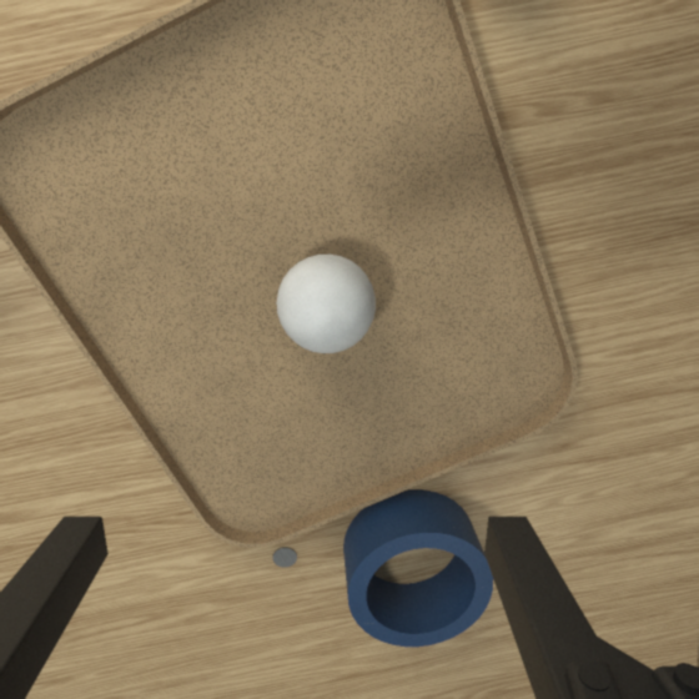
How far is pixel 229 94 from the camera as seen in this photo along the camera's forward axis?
1.010 feet

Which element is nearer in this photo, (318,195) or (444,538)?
(318,195)

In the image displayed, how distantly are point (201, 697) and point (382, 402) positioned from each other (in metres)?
0.309

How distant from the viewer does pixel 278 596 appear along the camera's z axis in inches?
17.39

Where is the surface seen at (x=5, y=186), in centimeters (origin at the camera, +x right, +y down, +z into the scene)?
(-19.3, -9.1, 31.6)

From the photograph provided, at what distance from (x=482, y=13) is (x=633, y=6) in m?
0.084

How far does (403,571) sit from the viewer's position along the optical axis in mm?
442

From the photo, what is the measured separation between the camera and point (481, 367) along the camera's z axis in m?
0.379

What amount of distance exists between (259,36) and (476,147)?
0.439ft

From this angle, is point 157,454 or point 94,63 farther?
point 157,454

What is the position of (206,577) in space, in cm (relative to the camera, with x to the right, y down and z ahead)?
(-10.9, 17.3, 43.0)

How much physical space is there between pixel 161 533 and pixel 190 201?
24.0cm

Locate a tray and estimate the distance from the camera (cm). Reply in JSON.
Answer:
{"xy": [257, 181], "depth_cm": 32.5}

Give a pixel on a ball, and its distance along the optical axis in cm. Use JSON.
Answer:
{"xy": [326, 303], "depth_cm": 29.7}

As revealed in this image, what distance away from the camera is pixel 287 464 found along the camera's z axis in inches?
15.57

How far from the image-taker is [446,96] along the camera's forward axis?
0.316 meters

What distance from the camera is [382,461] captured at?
400 mm

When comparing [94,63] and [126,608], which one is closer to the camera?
[94,63]

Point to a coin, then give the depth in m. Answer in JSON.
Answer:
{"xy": [285, 557], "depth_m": 0.426}

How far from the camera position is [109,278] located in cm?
33.9
